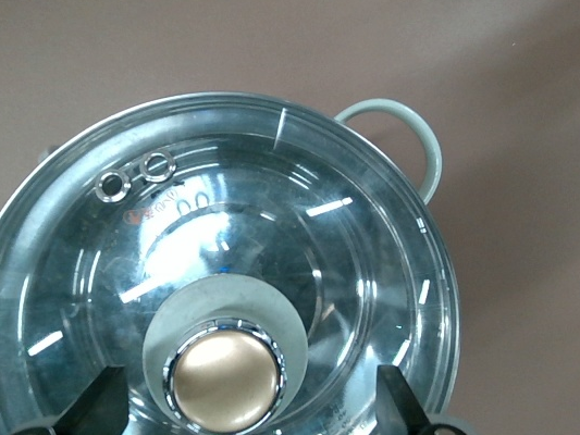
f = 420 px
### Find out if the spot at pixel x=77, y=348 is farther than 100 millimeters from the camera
Yes.

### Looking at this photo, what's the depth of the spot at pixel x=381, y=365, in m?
0.149 meters.

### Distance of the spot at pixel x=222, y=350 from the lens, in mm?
157 millimeters.

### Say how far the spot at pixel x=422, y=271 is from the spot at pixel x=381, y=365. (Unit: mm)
91 millimeters.

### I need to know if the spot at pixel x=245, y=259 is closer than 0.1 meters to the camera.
No.

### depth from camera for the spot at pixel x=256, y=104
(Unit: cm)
21.2 centimeters.

